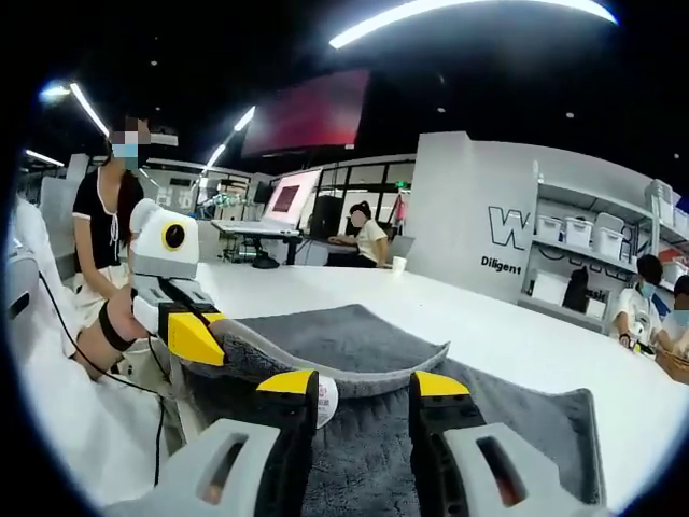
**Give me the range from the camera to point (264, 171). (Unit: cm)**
I'd say 485.8 cm.

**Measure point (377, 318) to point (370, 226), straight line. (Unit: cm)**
My estimate is 207.6 cm.

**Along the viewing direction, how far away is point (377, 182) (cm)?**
Roughly 422.3 cm from the viewpoint.

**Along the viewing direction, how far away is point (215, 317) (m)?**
The depth is 0.143 m.

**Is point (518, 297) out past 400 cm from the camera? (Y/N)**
N

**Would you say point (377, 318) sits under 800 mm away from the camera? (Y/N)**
Y

